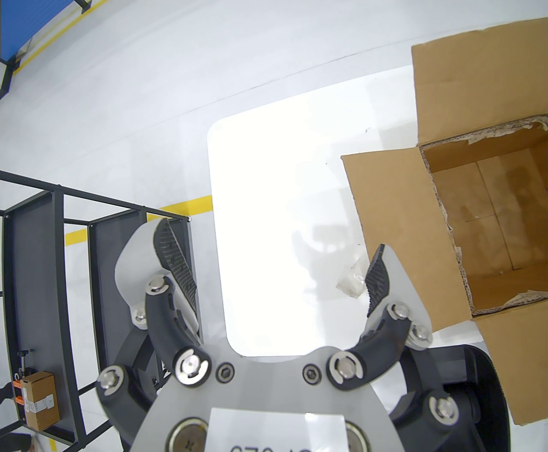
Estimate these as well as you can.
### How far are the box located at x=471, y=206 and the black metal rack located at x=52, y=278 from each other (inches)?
43.2

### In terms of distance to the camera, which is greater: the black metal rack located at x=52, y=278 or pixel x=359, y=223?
black metal rack located at x=52, y=278

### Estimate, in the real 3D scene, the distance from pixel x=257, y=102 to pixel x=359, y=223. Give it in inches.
44.4

